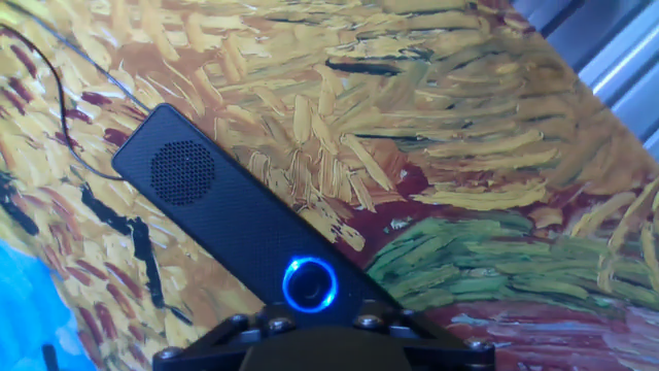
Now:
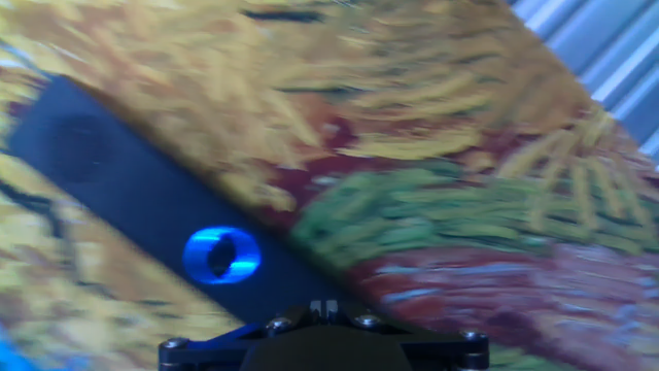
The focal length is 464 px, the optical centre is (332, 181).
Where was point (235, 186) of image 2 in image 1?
[312, 223]
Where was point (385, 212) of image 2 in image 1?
[456, 261]
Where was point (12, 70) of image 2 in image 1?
[115, 101]
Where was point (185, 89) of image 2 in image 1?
[271, 129]
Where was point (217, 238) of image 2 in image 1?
[300, 267]
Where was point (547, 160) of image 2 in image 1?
[616, 221]
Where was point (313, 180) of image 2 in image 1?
[385, 223]
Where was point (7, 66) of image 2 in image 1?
[111, 97]
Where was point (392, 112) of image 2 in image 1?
[464, 164]
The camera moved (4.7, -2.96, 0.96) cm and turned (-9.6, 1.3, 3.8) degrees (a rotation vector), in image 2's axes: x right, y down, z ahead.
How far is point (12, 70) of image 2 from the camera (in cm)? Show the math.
Same point in image 1: (115, 101)
Lens distortion: small
Corrected for the turn = (115, 101) rotated by (9.6, -1.3, -3.8) degrees = (85, 32)
Shift in x = 85 - 12 = 73 px
Pixels from centre = 85 - 332 = -247 px
Depth = (focal length × move right - pixels from centre × move ahead) / shift = (464 × 4.7 - (-247) × 0.96) / 73 = (2180.8 - (-237.12)) / 73 = 2417.92 / 73 = 33.1 cm
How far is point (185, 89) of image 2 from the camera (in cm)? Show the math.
Same point in image 1: (271, 129)
Lens distortion: small
Corrected for the turn = (271, 129) rotated by (9.6, -1.3, -3.8) degrees = (252, 52)
Shift in x = 252 - 185 = 67 px
Pixels from centre = 252 - 332 = -80 px
Depth = (focal length × move right - pixels from centre × move ahead) / shift = (464 × 4.7 - (-80) × 0.96) / 67 = (2180.8 - (-76.8)) / 67 = 2257.6 / 67 = 33.7 cm
